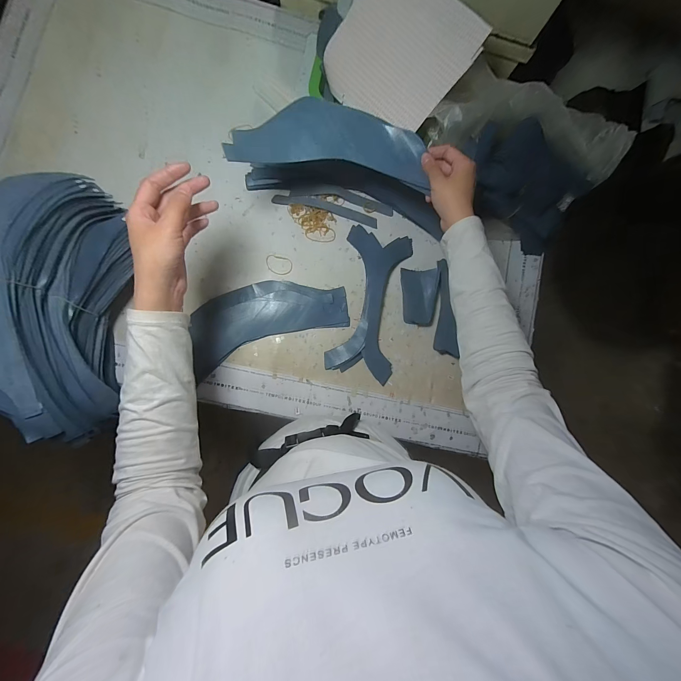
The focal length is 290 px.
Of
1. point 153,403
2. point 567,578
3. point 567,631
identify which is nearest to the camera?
point 567,631

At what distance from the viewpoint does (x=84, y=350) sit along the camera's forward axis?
1.318 feet

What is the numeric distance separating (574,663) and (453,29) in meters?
0.673

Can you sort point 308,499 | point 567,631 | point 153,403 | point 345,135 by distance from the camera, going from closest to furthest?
point 567,631 < point 308,499 < point 153,403 < point 345,135

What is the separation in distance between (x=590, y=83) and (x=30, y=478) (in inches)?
105.30

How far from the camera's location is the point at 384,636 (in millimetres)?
139

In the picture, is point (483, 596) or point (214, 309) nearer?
point (483, 596)

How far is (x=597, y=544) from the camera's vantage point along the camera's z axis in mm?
175

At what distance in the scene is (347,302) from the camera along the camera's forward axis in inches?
20.22

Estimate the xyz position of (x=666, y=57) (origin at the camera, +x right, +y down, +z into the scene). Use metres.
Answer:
(0.848, -0.735, 0.757)

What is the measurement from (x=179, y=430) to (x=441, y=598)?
285mm

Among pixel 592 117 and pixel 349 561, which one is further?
pixel 592 117

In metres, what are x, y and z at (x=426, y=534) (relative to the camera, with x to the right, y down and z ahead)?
(0.055, 0.123, 0.185)

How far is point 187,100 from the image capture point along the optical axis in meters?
0.505

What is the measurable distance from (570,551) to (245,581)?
0.193m

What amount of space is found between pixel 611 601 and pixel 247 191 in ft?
2.009

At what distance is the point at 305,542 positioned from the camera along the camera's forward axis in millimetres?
189

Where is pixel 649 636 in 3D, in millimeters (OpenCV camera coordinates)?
(146, 139, 137)

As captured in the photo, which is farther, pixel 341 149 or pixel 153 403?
pixel 341 149

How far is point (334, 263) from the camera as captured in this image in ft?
1.691

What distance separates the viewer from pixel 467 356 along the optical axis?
382mm

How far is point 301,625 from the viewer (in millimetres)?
146
